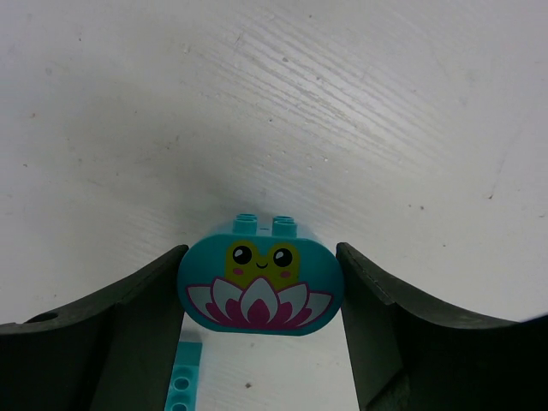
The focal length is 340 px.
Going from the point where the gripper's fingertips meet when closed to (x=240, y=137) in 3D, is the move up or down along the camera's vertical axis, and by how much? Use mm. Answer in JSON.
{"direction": "up", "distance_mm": 54}

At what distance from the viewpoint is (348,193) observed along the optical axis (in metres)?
0.179

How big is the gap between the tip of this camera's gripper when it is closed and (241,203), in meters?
0.035

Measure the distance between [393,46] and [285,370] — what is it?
0.616 feet

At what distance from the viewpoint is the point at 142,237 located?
0.173 metres

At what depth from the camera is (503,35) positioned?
0.168 meters

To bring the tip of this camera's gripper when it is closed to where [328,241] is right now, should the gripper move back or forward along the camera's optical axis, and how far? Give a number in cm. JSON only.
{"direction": "forward", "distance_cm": 3.6}

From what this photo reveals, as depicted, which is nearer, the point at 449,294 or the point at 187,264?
the point at 187,264

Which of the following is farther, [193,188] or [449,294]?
[449,294]

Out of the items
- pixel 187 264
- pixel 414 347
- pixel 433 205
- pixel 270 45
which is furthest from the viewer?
pixel 433 205

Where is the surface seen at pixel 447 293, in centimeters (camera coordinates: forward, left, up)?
(20.2, -10.3, -5.1)

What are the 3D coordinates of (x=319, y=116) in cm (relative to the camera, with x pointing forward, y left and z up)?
(16.8, -2.2, 4.5)

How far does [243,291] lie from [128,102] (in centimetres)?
10.3

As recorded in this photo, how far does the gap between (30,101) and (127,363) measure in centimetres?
13.3

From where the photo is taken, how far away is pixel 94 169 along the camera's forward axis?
16.2 centimetres

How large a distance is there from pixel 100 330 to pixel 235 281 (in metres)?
0.059

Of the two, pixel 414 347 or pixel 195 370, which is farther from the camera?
pixel 195 370

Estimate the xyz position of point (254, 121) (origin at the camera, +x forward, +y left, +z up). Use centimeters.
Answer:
(16.5, 1.0, 4.2)

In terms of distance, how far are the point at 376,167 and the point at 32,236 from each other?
0.178 metres

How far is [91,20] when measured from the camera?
147 mm

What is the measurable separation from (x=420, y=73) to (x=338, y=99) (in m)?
0.044

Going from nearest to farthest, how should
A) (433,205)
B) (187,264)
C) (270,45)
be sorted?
(187,264) < (270,45) < (433,205)

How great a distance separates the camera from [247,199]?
17.4 cm

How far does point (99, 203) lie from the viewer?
0.547 feet

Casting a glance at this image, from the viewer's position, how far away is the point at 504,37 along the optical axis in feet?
0.551

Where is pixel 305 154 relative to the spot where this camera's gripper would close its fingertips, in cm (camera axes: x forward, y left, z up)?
(2.3, -2.0, 4.6)

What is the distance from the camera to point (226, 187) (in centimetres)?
17.1
